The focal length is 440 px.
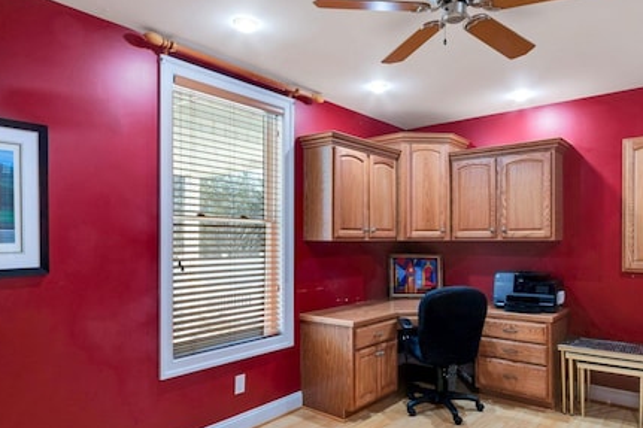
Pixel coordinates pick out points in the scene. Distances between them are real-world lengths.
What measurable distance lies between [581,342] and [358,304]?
1.82 metres

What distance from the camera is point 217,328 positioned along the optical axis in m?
3.07

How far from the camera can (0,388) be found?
214 cm

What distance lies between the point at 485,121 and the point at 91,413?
3.84 meters

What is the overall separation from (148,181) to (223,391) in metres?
1.46

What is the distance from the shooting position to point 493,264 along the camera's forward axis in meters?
4.01

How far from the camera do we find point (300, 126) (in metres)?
3.64

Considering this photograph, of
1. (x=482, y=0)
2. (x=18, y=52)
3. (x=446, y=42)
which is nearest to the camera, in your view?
(x=482, y=0)

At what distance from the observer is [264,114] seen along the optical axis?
3.44 meters

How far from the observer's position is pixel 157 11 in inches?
96.9

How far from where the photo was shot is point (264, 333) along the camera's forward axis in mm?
3381

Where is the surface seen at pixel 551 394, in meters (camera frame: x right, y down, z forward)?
(1.75, 1.37, 3.18)

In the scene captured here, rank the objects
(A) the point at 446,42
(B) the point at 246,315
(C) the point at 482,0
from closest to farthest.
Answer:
(C) the point at 482,0 < (A) the point at 446,42 < (B) the point at 246,315

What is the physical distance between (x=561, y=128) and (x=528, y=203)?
0.78m

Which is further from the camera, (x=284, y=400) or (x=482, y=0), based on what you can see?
(x=284, y=400)

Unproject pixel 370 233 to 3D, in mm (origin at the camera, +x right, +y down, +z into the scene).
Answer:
(434, 171, 3783)

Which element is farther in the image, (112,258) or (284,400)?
(284,400)

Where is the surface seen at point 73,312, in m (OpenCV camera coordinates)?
(-1.25, 0.51, 2.37)

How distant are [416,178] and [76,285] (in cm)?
278

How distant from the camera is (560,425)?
9.71 ft

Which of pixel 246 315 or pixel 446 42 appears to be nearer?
pixel 446 42

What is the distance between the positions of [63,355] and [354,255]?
238 centimetres

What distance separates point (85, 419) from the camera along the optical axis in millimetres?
2391
